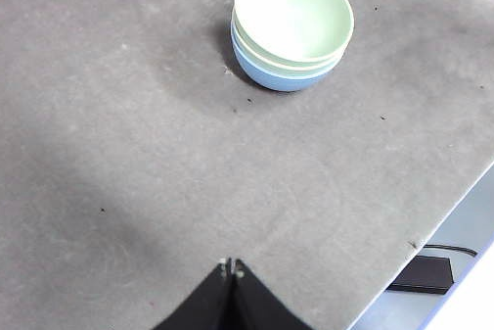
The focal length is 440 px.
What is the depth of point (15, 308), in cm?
41.1
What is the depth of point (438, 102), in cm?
57.8
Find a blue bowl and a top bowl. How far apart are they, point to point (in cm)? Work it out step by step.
Blue bowl: at (277, 81), depth ≈ 52.2 cm
Top bowl: at (294, 15), depth ≈ 55.4 cm
Difference across the image ≈ 9.3 cm
Depth difference = 55.4 - 52.2 = 3.2 cm
Total distance = √(difference across the image² + depth difference²) = √(9.3² + 3.2²) = 9.8 cm
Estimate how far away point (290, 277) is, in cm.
45.2
